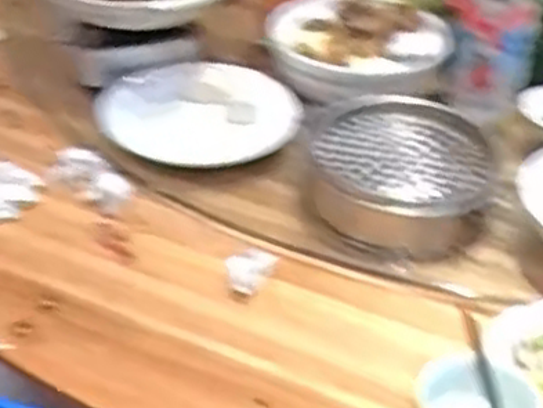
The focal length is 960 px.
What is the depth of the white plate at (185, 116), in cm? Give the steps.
Opposite edges: (94, 113), (303, 113)
Actual span ≈ 27.2 cm
Span in the image = 303 - 94 = 209 px
Distance = focal length * actual span / span in the image = 960 * 27.2 / 209 = 124.9 cm
